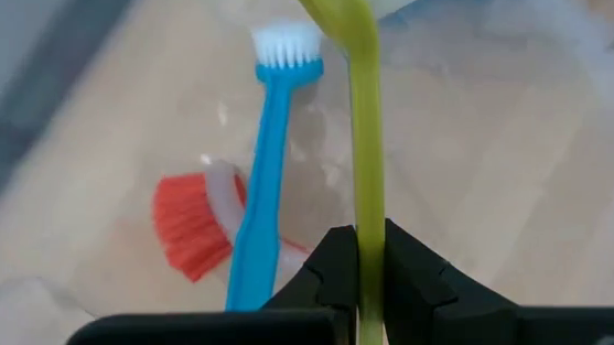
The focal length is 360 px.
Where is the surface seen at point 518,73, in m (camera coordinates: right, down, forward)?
(0.147, -0.069, 0.238)

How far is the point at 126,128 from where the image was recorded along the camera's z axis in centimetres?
23.2

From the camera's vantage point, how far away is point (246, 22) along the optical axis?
0.770 feet

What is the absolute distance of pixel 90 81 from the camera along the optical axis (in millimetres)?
232

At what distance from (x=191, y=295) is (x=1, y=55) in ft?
0.61

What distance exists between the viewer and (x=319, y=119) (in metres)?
0.23

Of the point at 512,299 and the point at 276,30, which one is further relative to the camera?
the point at 512,299

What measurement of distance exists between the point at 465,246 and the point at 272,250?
143 millimetres

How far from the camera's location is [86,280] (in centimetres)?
23.0

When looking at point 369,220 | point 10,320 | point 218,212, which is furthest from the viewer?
point 10,320

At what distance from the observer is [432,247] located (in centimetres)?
23.5

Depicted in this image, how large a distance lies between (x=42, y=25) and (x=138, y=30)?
0.05 m

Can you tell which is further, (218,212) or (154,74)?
(154,74)

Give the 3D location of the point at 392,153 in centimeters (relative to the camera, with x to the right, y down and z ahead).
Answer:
(5.8, -1.3, 23.6)

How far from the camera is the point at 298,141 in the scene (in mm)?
235

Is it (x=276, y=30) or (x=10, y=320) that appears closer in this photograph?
(x=276, y=30)

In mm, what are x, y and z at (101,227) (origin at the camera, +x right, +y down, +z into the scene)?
(-129, 35, 230)

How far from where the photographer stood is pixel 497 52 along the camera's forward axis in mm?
238

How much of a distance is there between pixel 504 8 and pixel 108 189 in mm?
291

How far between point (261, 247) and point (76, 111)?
16.0 centimetres

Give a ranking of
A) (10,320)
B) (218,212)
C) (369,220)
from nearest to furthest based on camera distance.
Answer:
(369,220) < (218,212) < (10,320)

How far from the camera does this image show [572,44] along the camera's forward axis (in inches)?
9.43

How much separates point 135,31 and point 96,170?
0.302 feet
